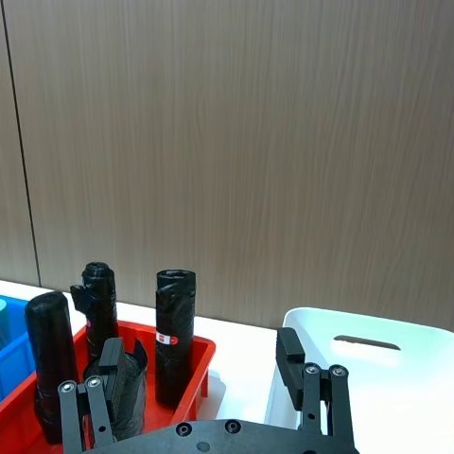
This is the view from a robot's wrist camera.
- the black roll near column 176, row 292 overall length (inches): 6.5
- the black roll near column 176, row 292_width (inches): 1.6
- range to the black roll near column 176, row 292 (inches): 16.1
